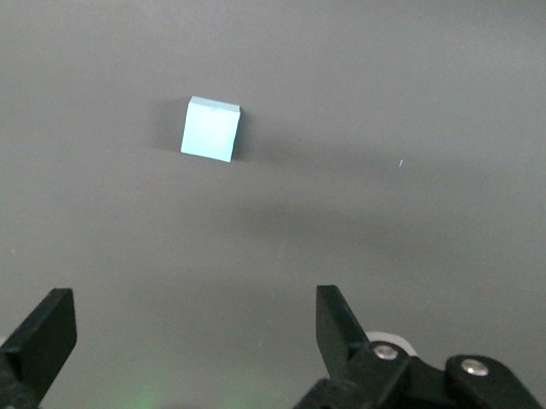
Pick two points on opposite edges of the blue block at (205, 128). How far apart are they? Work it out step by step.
Actual size ~ 5.7 cm
Opposite edges: (185, 124), (236, 134)
Size in pixels = sqrt((236 - 185)**2 + (134 - 124)**2) = 52 px
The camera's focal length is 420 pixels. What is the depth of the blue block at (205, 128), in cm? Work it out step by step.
Distance from the camera = focal length * actual size / size in pixels = 420 * 5.7 / 52 = 46.0 cm
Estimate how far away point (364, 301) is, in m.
0.596
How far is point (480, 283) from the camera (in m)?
0.583
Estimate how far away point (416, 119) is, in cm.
52.3
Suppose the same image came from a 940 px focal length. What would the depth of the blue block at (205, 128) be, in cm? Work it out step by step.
Distance from the camera = focal length * actual size / size in pixels = 940 * 5.7 / 52 = 103.0 cm
